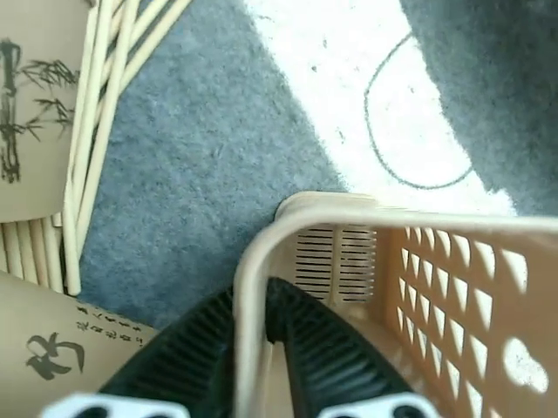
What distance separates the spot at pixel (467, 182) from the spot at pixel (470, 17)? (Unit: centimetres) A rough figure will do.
I'd say 11 cm.
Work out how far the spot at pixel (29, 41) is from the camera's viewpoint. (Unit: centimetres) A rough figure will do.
13 cm or so.
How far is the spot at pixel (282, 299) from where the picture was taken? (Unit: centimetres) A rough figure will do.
12 cm or so.
